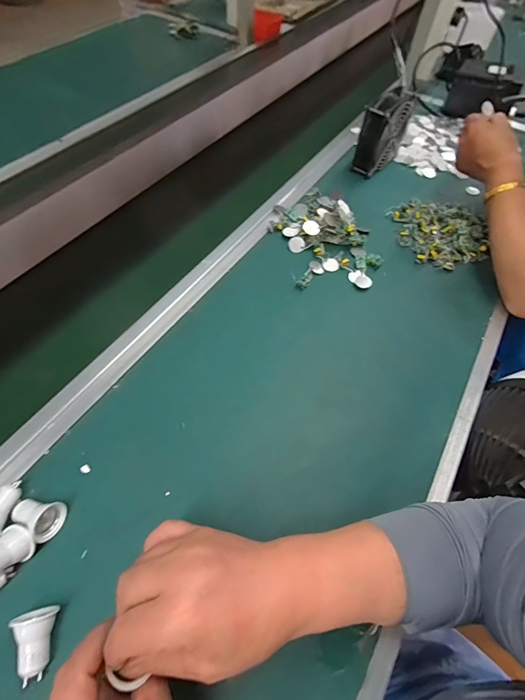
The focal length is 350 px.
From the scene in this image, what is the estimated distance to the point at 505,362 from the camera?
0.657 m

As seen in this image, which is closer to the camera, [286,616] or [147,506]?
[286,616]

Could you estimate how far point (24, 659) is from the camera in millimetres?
279

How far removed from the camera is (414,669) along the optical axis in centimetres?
38.5

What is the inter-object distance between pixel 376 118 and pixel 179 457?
64.0 centimetres

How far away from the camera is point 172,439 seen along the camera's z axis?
0.397 meters

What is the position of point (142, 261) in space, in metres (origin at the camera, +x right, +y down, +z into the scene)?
(-0.184, -0.135, 0.544)

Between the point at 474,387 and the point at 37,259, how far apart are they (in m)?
0.603

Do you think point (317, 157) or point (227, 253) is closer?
point (227, 253)

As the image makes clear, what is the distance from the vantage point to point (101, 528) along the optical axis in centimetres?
34.8

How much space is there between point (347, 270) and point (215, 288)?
0.679 feet

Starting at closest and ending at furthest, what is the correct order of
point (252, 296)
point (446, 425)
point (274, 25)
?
point (446, 425) → point (252, 296) → point (274, 25)

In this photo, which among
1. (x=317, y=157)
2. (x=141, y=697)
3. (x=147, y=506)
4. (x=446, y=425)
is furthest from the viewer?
(x=317, y=157)

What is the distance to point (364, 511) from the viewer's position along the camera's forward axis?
14.30 inches

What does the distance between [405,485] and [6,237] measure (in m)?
0.569

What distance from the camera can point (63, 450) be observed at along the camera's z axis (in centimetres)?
38.5

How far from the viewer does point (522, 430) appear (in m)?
0.375

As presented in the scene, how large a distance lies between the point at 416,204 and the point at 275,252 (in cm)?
26.8

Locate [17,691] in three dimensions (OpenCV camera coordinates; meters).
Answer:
(-0.191, 0.267, 0.277)

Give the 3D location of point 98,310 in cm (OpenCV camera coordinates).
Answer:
(-23.1, -5.5, 50.1)

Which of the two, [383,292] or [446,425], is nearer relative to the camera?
[446,425]

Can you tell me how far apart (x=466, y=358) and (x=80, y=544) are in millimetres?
500

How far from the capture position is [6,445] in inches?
15.28
